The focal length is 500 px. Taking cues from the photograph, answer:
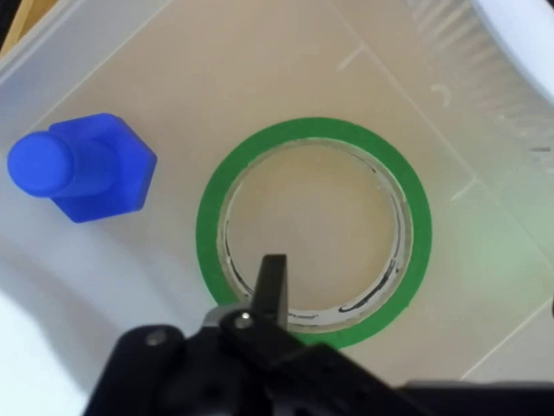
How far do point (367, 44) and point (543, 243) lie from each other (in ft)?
0.43

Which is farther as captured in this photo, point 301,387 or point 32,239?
point 32,239

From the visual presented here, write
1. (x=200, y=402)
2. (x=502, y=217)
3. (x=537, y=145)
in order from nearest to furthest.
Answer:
(x=200, y=402), (x=537, y=145), (x=502, y=217)

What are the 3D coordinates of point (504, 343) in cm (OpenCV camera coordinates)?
(11.7, 7.0, 24.3)

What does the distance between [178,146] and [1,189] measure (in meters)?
0.08

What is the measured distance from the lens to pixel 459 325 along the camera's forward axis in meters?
0.24

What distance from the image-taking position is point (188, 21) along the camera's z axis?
0.23 m

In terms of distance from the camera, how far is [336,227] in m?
0.24

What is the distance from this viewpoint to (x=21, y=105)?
20.8 cm

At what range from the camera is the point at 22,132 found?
0.24 metres

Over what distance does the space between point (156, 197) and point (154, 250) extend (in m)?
0.03

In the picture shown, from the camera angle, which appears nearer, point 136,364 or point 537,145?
point 136,364

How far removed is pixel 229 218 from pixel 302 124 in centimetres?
6.1

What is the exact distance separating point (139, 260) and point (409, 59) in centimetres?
15.9

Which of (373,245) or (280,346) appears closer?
(280,346)

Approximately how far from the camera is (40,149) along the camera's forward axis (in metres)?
0.18

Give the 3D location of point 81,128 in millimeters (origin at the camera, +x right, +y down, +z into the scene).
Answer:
(-82, -33, 220)

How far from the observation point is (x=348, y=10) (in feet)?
0.74

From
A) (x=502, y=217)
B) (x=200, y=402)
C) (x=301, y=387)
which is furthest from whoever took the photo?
(x=502, y=217)

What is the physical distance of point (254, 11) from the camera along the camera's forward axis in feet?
0.75

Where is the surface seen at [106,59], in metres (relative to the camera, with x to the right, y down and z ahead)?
(-0.076, -0.067, 0.233)

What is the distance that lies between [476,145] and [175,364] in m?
0.18

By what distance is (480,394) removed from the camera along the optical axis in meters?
0.09
